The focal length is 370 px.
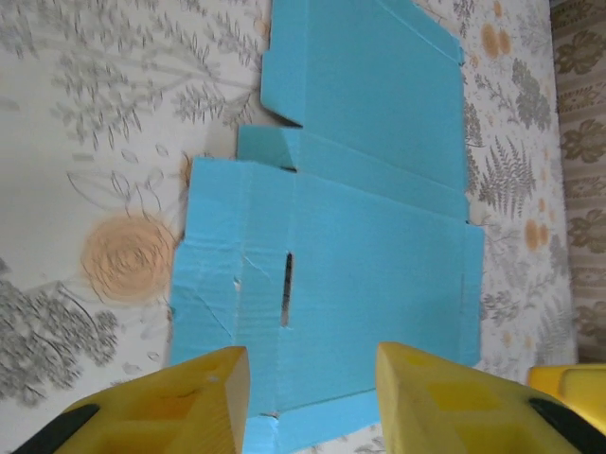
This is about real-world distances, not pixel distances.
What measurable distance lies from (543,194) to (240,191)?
47.1cm

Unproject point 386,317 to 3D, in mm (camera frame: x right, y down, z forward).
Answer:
(56, 62, 255)

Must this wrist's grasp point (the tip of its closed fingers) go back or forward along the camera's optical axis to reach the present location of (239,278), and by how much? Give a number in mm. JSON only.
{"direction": "forward", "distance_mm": 88}

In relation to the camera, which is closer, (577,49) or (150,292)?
(150,292)

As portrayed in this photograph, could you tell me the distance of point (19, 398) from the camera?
0.141 meters

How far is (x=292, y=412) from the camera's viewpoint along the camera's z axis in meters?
0.200

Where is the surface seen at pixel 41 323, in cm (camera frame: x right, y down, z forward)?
(-10.6, 3.9, 14.6)

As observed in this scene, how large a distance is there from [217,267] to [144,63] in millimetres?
105

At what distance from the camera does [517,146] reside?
451 mm

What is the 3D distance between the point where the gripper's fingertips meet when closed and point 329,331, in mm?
129

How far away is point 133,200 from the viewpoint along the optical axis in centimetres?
17.1

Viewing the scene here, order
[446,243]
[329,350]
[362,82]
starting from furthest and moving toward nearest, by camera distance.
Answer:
[446,243], [362,82], [329,350]

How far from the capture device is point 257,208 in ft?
0.620

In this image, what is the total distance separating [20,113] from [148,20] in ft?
0.247

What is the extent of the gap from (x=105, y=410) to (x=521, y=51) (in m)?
0.583

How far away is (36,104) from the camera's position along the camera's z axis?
0.150 metres

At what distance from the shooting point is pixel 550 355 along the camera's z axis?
478mm

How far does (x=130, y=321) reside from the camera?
16.7 centimetres

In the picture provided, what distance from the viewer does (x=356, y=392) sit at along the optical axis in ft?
0.763

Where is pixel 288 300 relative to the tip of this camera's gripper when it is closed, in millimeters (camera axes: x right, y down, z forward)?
(-12, 5, 106)

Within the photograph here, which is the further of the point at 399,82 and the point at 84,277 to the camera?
the point at 399,82

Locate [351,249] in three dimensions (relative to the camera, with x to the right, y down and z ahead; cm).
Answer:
(2.9, 1.4, 23.5)

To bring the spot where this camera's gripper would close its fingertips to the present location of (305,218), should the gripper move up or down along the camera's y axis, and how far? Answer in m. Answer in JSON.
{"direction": "up", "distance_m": 0.040}

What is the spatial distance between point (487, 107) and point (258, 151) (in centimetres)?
31.5

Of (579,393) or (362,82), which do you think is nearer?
(579,393)

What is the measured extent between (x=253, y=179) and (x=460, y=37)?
1.039 feet

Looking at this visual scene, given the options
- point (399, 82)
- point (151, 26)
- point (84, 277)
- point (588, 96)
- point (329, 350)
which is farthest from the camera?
point (588, 96)
